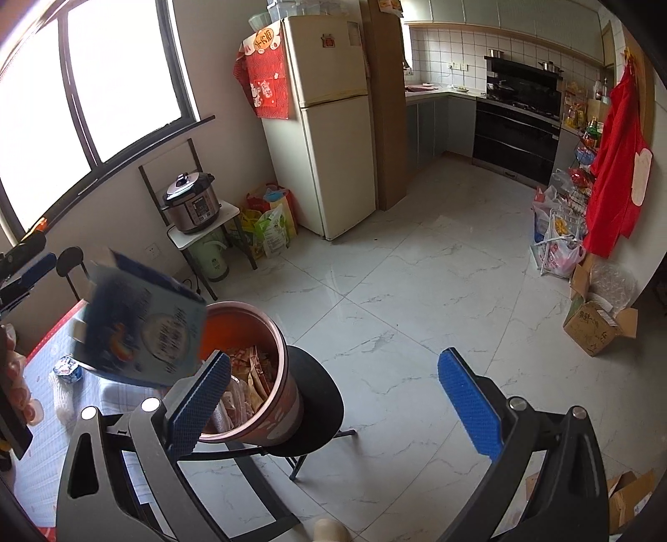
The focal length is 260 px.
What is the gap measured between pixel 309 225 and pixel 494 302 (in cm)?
125.0

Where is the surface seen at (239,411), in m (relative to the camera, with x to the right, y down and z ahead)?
(-0.164, 0.237, 0.389)

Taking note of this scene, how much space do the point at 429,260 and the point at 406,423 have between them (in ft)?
3.072

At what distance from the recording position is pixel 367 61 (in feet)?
3.583

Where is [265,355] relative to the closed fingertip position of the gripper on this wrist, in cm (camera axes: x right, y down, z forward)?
(-13.1, 11.5, 34.9)

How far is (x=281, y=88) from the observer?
40.38 inches

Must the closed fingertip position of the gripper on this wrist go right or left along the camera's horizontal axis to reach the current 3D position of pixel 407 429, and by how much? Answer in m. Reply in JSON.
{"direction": "right", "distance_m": 0.290}

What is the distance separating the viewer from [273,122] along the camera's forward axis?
1264mm

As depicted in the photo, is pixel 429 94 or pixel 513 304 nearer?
pixel 513 304

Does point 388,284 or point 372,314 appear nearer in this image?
point 372,314

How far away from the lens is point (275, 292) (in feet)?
4.682

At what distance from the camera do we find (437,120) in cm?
214.0

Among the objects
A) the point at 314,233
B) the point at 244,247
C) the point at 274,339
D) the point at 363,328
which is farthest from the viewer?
the point at 314,233

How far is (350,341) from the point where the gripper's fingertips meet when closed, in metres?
1.065

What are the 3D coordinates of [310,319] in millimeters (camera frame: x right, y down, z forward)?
(-106, 211, 1270)

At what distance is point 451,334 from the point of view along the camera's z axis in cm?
109.8

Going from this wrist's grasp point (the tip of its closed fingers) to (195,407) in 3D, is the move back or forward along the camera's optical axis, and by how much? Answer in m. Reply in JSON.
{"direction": "back", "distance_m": 0.053}

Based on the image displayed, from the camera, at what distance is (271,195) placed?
1.600 m

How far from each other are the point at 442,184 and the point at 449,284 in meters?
1.209

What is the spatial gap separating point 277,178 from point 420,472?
1815 mm

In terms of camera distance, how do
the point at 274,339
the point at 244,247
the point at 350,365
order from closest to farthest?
the point at 274,339 < the point at 350,365 < the point at 244,247

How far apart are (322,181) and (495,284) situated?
114.2 cm

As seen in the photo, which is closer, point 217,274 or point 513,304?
point 513,304

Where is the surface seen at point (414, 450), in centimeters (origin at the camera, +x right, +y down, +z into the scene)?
(31.2, 65.5, 77.3)

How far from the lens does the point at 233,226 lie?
157.7 cm

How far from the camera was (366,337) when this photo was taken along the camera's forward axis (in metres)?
1.163

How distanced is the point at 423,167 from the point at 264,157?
5.185ft
